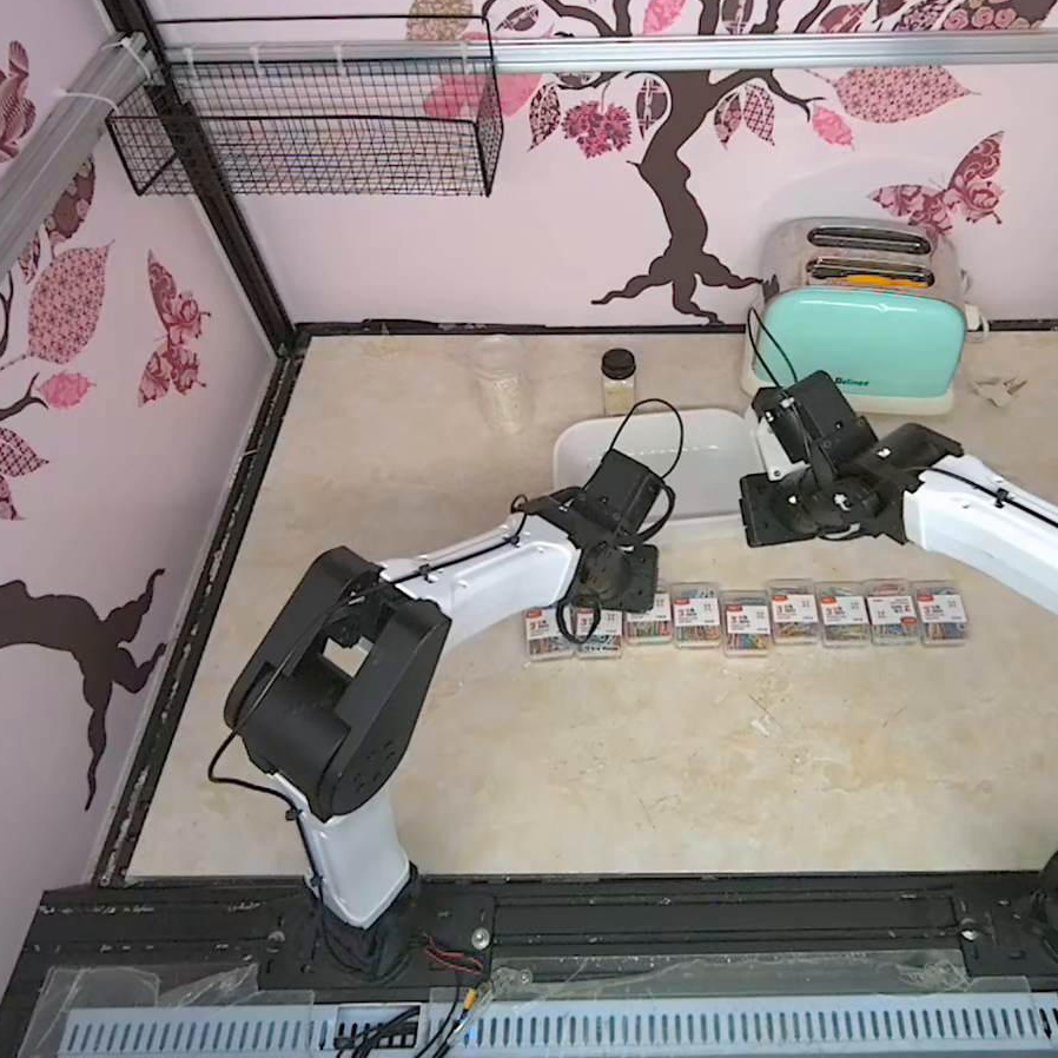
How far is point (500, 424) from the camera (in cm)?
111.4
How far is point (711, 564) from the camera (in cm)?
99.5
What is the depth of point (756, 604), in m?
0.95
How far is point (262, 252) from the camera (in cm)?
116.4
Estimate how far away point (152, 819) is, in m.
0.82
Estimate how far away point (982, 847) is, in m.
0.81
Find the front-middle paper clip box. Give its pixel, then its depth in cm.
(606, 639), 91.8 cm
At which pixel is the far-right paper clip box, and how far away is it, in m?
(794, 602), 0.936 m
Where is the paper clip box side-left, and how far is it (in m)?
(747, 619), 0.921 m
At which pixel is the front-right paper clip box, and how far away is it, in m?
(944, 619), 0.925 m
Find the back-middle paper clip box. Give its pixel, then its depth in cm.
(893, 609), 93.2 cm
